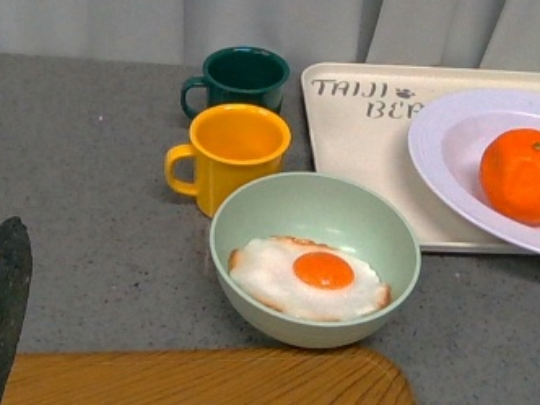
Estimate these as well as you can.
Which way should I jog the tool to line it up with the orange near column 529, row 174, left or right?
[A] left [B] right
B

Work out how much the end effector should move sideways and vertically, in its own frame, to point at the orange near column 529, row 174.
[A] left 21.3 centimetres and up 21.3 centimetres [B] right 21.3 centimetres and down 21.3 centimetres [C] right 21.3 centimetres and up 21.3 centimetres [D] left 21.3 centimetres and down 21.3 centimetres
B

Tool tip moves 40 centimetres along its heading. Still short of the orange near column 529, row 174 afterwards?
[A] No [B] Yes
A

